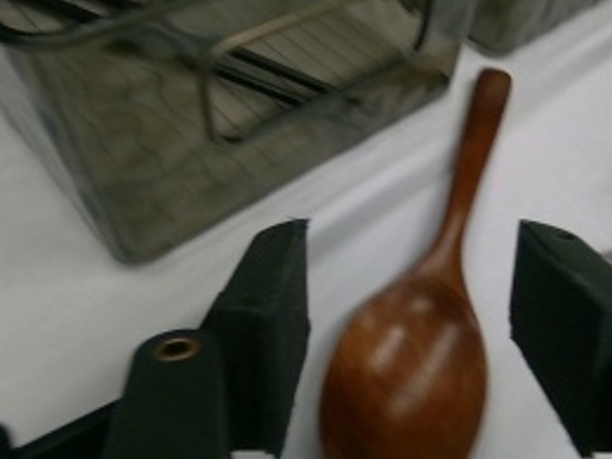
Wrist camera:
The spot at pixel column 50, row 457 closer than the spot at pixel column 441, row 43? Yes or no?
Yes
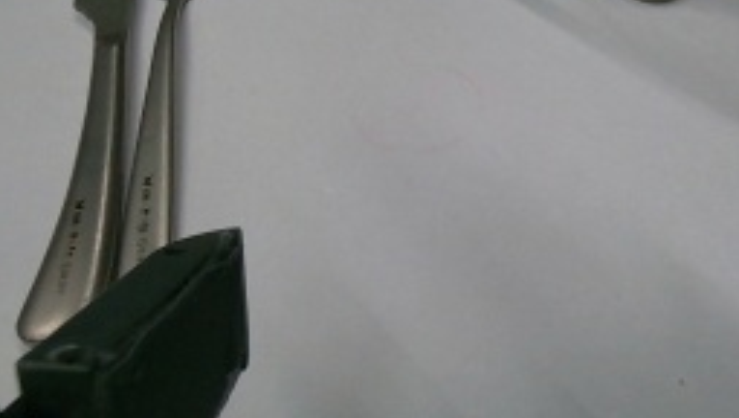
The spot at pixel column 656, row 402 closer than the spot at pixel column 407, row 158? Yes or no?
Yes
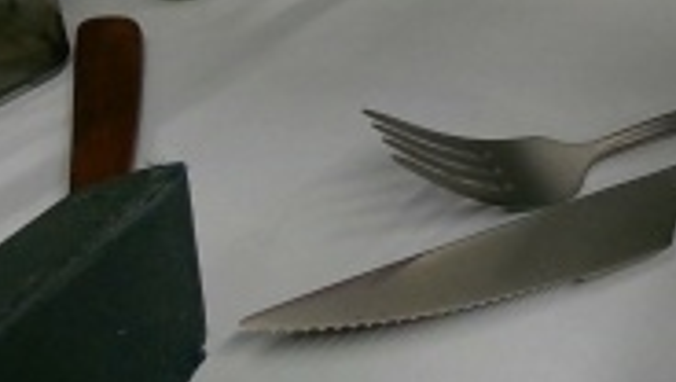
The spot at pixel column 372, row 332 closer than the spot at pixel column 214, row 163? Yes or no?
Yes
